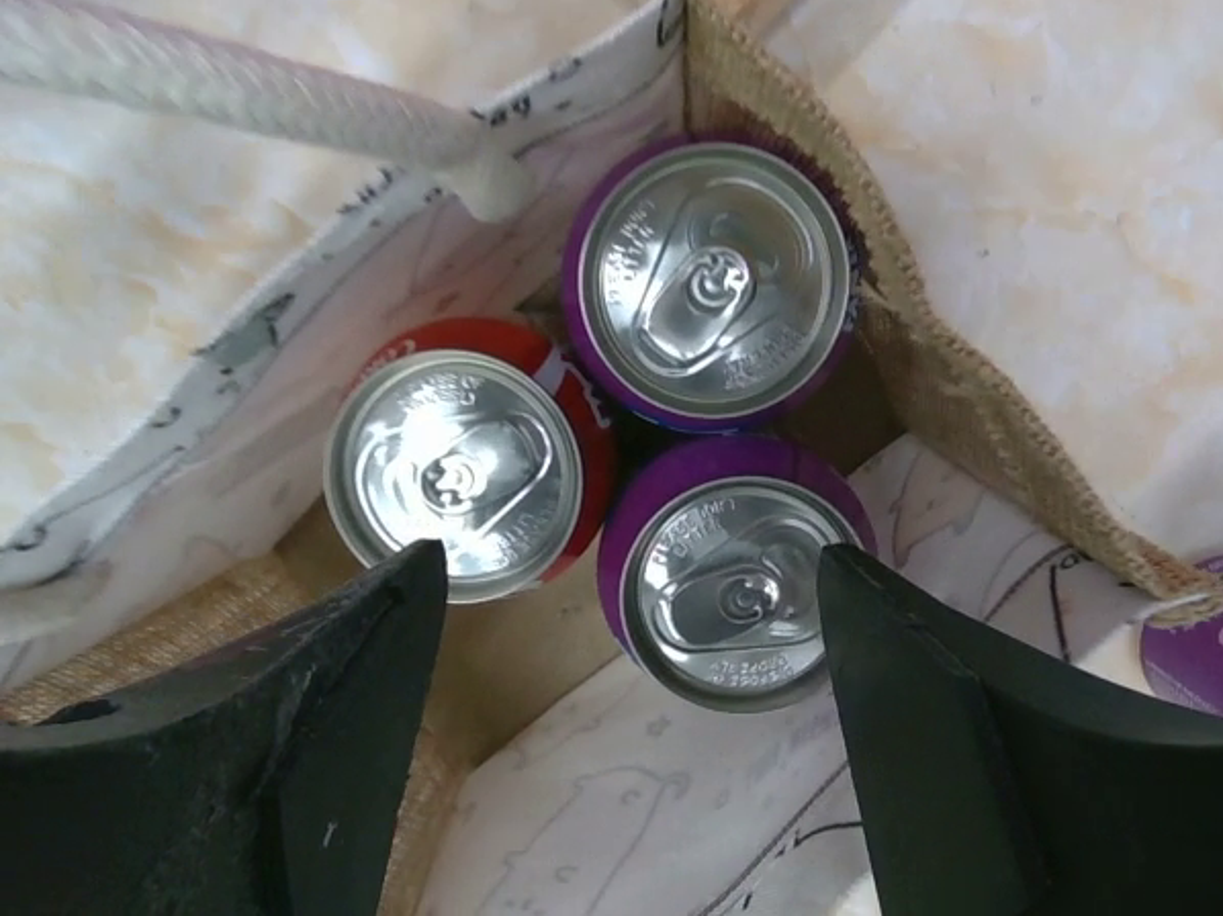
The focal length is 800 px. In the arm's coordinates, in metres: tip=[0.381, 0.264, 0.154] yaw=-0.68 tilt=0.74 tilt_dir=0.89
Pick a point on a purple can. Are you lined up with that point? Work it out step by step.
Purple can: pixel (716, 536)
Going straight down, the gripper lands at: (635, 511)
Offset right in the picture ≈ 0.017 m
Offset up in the picture ≈ -0.004 m
Picture right, in the arm's axes = (cos(yaw), sin(yaw)) = (cos(-0.68), sin(-0.68)) = (0.778, -0.629)
Picture up, in the arm's axes = (-sin(yaw), cos(yaw)) = (0.629, 0.778)
Move = offset right × picture right + offset up × picture up = 0.017 × (0.778, -0.629) + (-0.004) × (0.629, 0.778) = (0.011, -0.014) m
New position = tip + move = (0.381, 0.264) + (0.011, -0.014) = (0.392, 0.250) m
Length of the move = √(0.011² + (-0.014)²) = 0.018 m
Lined up (within 0.02 m)? 0.018 < 0.02, so yes
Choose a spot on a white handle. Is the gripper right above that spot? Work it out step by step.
White handle: pixel (62, 46)
Going straight down, the gripper lands at: (635, 511)
Offset right in the picture ≈ -0.054 m
Offset up in the picture ≈ 0.065 m
Picture right, in the arm's axes = (cos(yaw), sin(yaw)) = (cos(-0.68), sin(-0.68)) = (0.778, -0.629)
Picture up, in the arm's axes = (-sin(yaw), cos(yaw)) = (0.629, 0.778)
Move = offset right × picture right + offset up × picture up = -0.054 × (0.778, -0.629) + 0.065 × (0.629, 0.778) = (-0.001, 0.085) m
New position = tip + move = (0.381, 0.264) + (-0.001, 0.085) = (0.380, 0.349) m
Length of the move = √((-0.001)² + 0.085²) = 0.085 m
Lined up (within 0.02 m)? 0.085 ≥ 0.02, so no
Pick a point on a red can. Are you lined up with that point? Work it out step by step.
Red can: pixel (471, 444)
Going straight down, the gripper lands at: (635, 511)
Offset right in the picture ≈ -0.034 m
Offset up in the picture ≈ 0.015 m
Picture right, in the arm's axes = (cos(yaw), sin(yaw)) = (cos(-0.68), sin(-0.68)) = (0.778, -0.629)
Picture up, in the arm's axes = (-sin(yaw), cos(yaw)) = (0.629, 0.778)
Move = offset right × picture right + offset up × picture up = -0.034 × (0.778, -0.629) + 0.015 × (0.629, 0.778) = (-0.017, 0.033) m
New position = tip + move = (0.381, 0.264) + (-0.017, 0.033) = (0.364, 0.297) m
Length of the move = √((-0.017)² + 0.033²) = 0.037 m
Lined up (within 0.02 m)? 0.037 ≥ 0.02, so no
